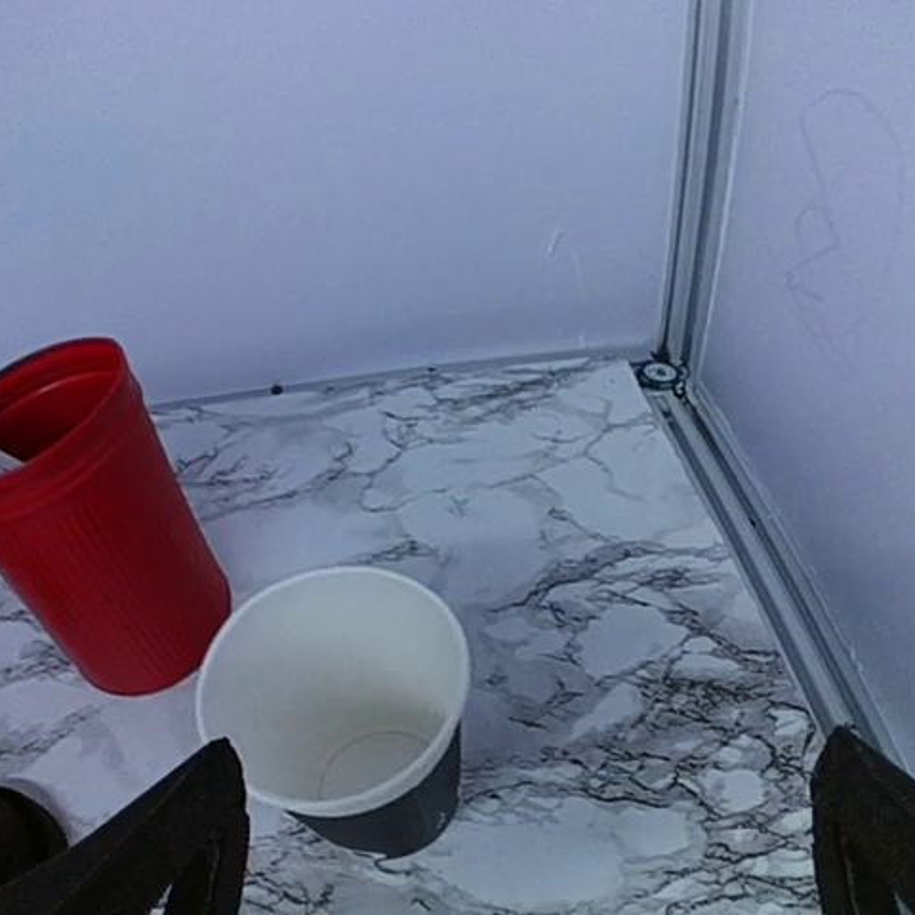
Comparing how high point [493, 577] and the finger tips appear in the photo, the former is higher.
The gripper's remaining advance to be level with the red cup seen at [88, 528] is 13 centimetres.
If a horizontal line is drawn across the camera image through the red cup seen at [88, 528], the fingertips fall below it.
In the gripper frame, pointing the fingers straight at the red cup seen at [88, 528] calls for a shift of 18 centimetres left and 4 centimetres down.
